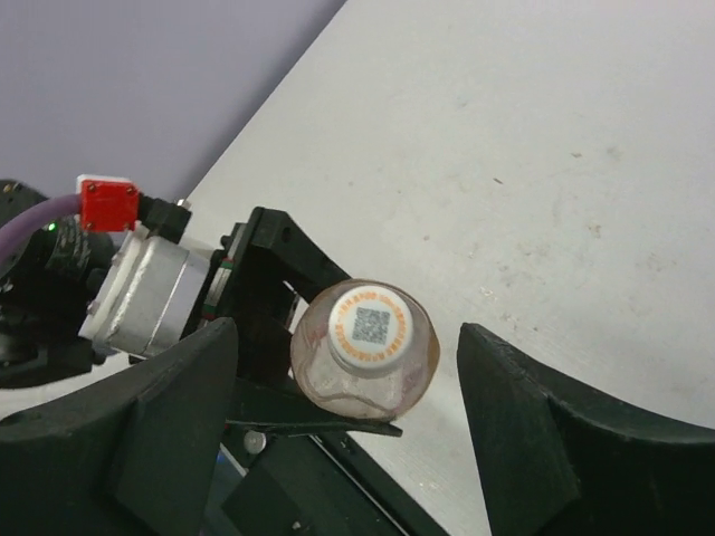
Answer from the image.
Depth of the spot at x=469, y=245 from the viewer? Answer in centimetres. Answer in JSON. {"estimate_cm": 57.8}
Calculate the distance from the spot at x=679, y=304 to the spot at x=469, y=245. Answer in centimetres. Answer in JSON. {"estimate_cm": 22.1}
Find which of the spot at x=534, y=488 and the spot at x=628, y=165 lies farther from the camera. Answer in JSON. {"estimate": "spot at x=628, y=165"}
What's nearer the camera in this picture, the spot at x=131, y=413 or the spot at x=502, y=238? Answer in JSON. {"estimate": "spot at x=131, y=413"}
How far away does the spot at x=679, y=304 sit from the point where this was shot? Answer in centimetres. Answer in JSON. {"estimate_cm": 48.2}
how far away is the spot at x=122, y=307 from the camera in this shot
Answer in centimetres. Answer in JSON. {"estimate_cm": 16.8}
